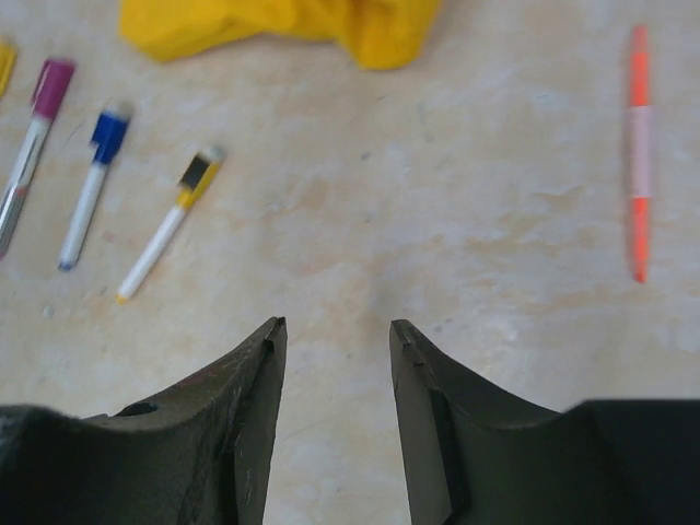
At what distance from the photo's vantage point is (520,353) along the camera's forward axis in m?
0.242

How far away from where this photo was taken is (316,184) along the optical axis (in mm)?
257

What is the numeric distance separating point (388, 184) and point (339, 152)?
0.035 m

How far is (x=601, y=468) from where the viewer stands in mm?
34

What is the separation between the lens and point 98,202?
277 millimetres

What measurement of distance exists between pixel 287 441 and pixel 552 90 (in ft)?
0.842

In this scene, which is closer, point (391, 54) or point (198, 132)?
point (391, 54)

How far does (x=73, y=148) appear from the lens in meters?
0.279

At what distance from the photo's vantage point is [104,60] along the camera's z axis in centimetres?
27.6

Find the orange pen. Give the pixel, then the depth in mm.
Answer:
(639,153), 229 mm

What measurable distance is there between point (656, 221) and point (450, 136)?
0.398ft

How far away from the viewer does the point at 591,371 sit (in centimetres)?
23.6

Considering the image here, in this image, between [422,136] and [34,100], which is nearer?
[422,136]

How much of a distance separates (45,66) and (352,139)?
203mm

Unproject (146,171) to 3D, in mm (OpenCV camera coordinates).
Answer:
(-130, -61, 272)

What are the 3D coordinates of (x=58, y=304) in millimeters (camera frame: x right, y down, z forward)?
(-194, 26, 282)

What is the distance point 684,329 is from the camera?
229 mm

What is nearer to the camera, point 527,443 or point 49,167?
point 527,443
